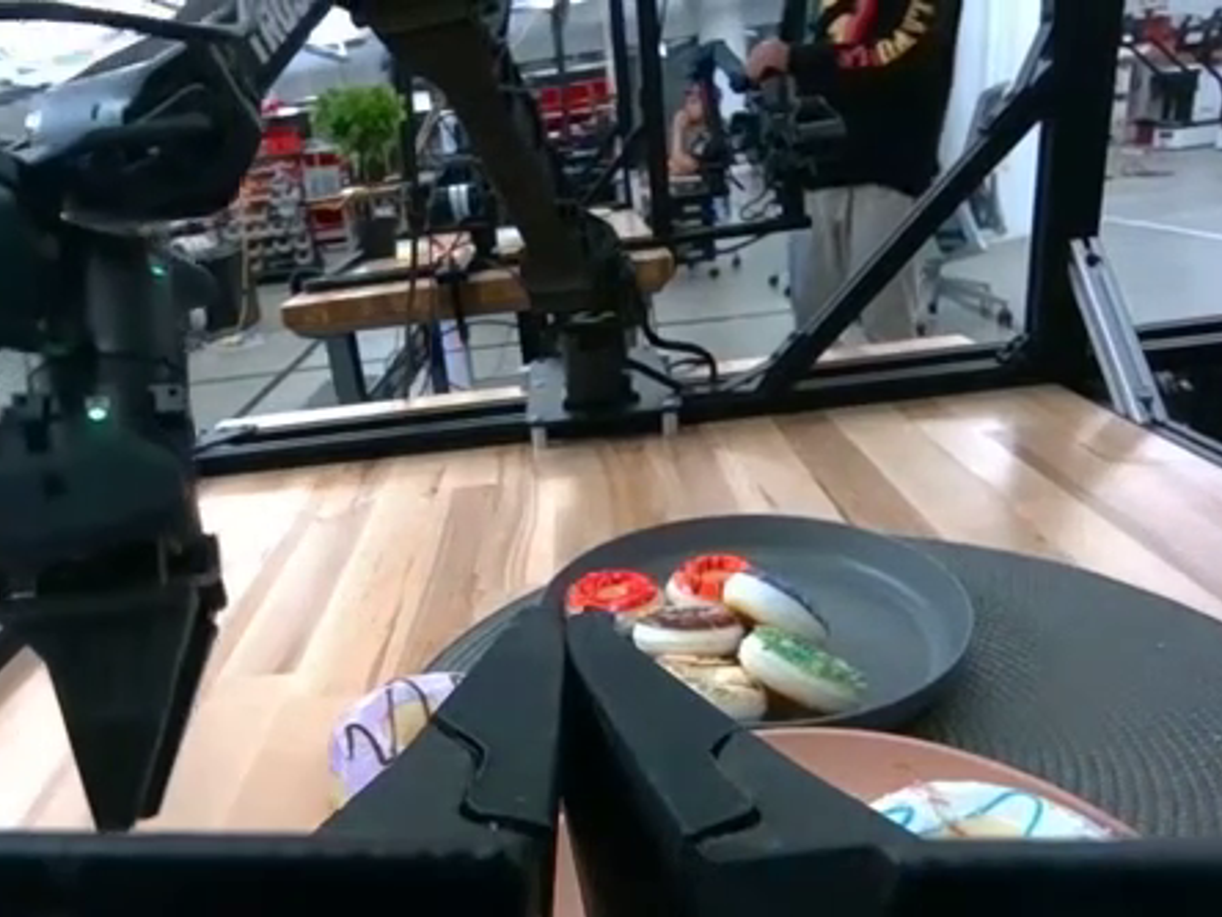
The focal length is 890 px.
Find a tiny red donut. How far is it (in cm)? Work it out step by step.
Position in the image: (620, 593)
Edge pixels: (568, 592), (659, 592)
Size in pixels = 659 − 568 = 91 px
True size ≈ 4.7 cm
Distance = focal length × true size ÷ size in pixels = 890 × 4.7 ÷ 91 = 46.0 cm
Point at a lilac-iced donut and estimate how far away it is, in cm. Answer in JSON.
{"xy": [386, 717], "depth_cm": 36.1}
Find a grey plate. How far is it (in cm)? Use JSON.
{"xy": [887, 601], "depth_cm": 44.1}
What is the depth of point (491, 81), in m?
0.548
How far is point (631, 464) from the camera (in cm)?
67.0
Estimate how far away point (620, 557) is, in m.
0.506
